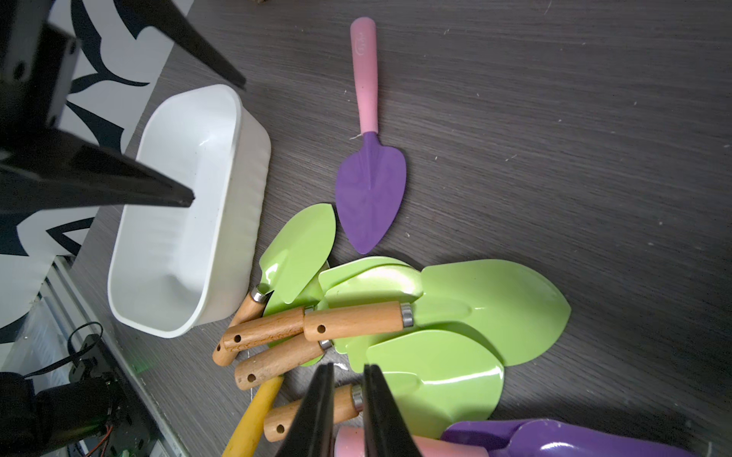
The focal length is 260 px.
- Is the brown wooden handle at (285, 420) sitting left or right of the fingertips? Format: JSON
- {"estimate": "left"}
